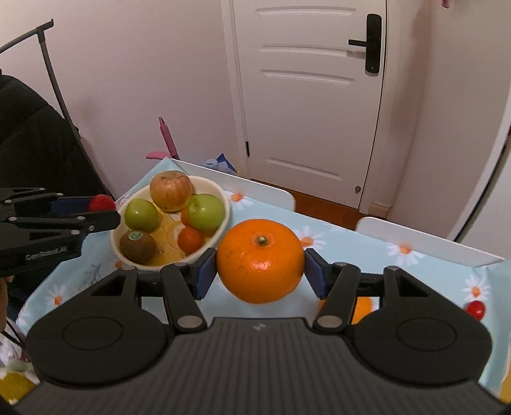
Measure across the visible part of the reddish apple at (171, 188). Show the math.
True span ≈ 7.1 cm
Opposite edges: (155, 205), (186, 174)
Span in the image = √((186 − 155)² + (205 − 174)²) = 44 px
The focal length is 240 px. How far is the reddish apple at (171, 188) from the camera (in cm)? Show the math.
Depth = focal length × true span ÷ span in the image = 240 × 7.1 ÷ 44 = 38.7 cm
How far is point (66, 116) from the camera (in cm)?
42.3
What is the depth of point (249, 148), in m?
1.535
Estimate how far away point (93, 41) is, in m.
0.524
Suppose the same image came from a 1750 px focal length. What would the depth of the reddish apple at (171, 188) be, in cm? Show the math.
Depth = focal length × true span ÷ span in the image = 1750 × 7.1 ÷ 44 = 282.4 cm
